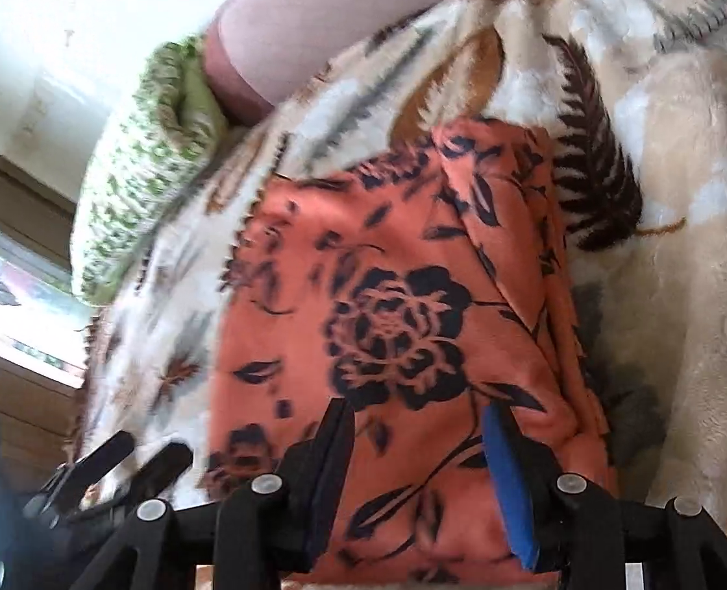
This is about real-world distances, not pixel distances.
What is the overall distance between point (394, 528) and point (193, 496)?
25.9 centimetres

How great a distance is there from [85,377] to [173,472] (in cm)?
76.9

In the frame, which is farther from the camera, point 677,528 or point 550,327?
point 550,327

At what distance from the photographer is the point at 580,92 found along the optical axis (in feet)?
0.747

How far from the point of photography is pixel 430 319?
0.162 m

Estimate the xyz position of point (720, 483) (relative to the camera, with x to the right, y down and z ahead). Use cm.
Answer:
(11.8, 6.5, 8.2)

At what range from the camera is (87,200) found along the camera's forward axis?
68.0 cm

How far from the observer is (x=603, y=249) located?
6.90 inches

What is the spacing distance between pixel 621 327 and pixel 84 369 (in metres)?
0.983

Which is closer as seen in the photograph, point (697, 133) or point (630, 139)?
point (697, 133)

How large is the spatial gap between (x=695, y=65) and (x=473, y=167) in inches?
5.78

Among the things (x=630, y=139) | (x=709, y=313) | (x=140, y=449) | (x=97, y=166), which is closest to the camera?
(x=709, y=313)

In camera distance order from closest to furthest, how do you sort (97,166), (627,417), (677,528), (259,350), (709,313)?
(677,528), (709,313), (627,417), (259,350), (97,166)

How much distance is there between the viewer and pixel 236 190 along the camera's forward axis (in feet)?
1.762

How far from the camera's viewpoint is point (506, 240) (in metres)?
0.153

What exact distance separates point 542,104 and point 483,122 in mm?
97

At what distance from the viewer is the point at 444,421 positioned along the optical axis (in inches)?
5.68

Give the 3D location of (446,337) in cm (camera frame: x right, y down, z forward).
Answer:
(3.3, 1.7, 15.5)

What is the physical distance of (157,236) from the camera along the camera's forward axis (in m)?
0.686

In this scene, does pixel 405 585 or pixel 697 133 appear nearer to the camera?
pixel 697 133

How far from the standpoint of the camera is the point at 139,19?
0.708m

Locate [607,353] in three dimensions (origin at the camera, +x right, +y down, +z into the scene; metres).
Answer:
(0.107, 0.026, 0.151)

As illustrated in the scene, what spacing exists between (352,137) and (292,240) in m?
0.184
